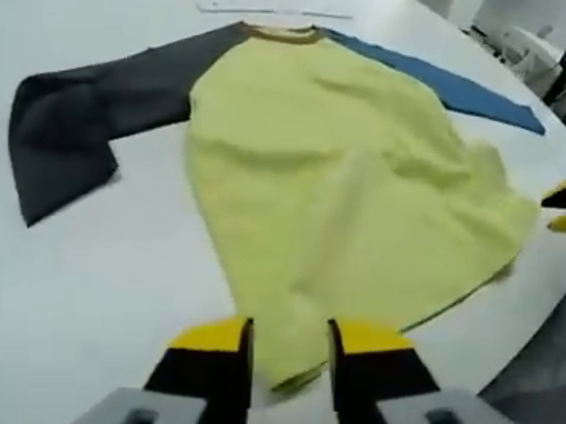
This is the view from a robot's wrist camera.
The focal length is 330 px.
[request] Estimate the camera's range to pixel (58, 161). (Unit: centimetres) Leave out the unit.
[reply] 21.6
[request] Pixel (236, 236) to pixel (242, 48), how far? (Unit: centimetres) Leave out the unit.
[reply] 26.5
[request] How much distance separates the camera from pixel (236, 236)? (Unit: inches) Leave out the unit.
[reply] 8.5
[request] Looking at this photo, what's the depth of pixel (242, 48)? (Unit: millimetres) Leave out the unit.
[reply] 364
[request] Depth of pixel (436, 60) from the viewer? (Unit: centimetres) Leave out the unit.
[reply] 50.2
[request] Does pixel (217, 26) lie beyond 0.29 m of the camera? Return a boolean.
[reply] true
